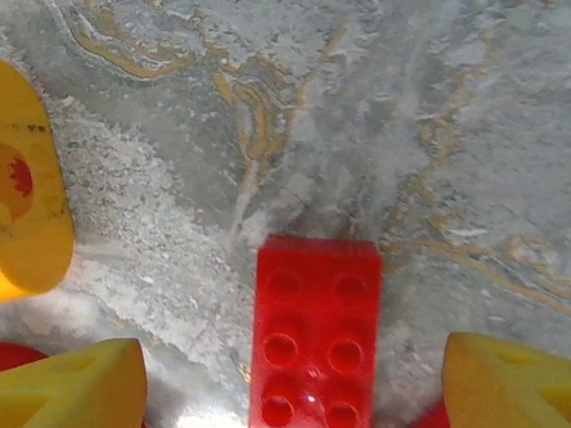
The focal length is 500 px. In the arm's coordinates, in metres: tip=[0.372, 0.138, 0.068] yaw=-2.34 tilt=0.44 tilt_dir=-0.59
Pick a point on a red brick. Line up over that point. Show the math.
Red brick: at (311, 355)
Going straight down, the gripper lands at: (305, 311)
Gap right in the image ≈ 0.001 m
Gap up in the image ≈ -0.011 m
Image right, in the arm's axes = (cos(yaw), sin(yaw)) = (cos(-2.34), sin(-2.34)) = (-0.696, -0.718)
Image up, in the arm's axes = (-sin(yaw), cos(yaw)) = (0.718, -0.696)
Move = gap right × image right + gap up × image up = 0.001 × (-0.696, -0.718) + (-0.011) × (0.718, -0.696) = (-0.009, 0.007) m
New position = tip + move = (0.372, 0.138) + (-0.009, 0.007) = (0.363, 0.145) m
Distance to move = √((-0.009)² + 0.007²) = 0.011 m
Lined up already (within 0.02 m)? 0.011 < 0.02, so yes
